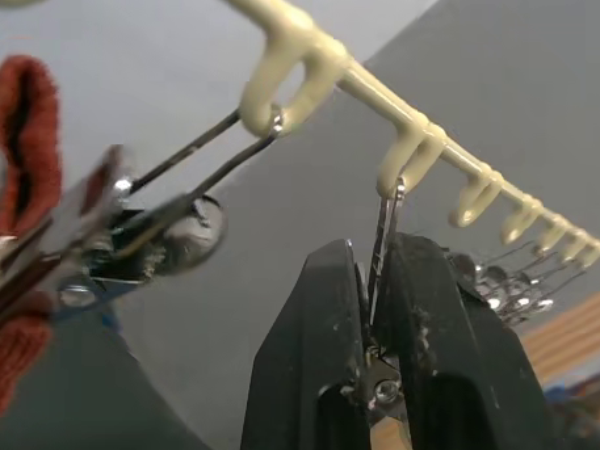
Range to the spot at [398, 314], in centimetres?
7.7cm.

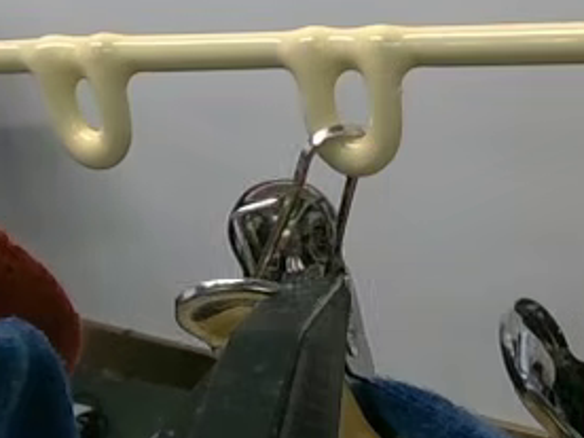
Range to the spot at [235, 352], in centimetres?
8.2cm.

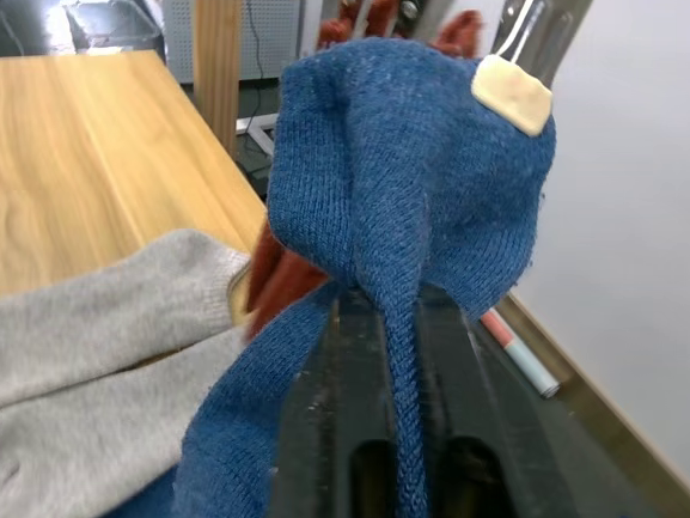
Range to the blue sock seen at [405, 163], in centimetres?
9.1cm.

